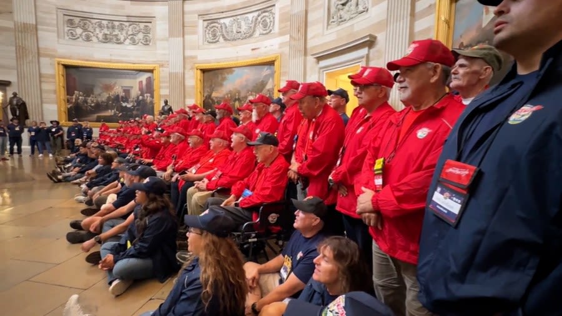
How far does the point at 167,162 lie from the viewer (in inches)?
289

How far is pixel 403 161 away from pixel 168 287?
306 cm

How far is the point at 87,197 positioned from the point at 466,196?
8006mm

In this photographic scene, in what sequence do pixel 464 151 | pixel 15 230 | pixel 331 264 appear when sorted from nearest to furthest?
pixel 464 151 → pixel 331 264 → pixel 15 230

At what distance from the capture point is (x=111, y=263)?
3.53 m

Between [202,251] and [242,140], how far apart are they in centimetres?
294

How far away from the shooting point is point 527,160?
2.64 feet

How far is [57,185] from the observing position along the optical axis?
8766 millimetres

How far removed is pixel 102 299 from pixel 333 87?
30.0 feet

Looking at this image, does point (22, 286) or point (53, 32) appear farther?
point (53, 32)

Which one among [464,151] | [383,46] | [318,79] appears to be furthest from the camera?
[318,79]

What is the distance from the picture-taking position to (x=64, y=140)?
54.4 feet

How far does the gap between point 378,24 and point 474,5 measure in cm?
330

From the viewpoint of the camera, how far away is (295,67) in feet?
39.3

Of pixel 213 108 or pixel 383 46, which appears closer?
pixel 383 46

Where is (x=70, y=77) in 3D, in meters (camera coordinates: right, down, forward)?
(-11.90, -4.58, 16.86)

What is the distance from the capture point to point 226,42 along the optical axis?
52.1ft

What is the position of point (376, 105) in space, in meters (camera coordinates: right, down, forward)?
(0.89, -0.49, 2.78)

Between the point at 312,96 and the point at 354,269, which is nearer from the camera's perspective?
the point at 354,269

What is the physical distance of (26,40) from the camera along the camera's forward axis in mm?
15992

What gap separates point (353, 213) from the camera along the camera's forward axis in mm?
2406

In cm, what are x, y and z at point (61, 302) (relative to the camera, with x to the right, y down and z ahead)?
(-236, 155, 320)

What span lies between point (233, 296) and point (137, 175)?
3204 millimetres
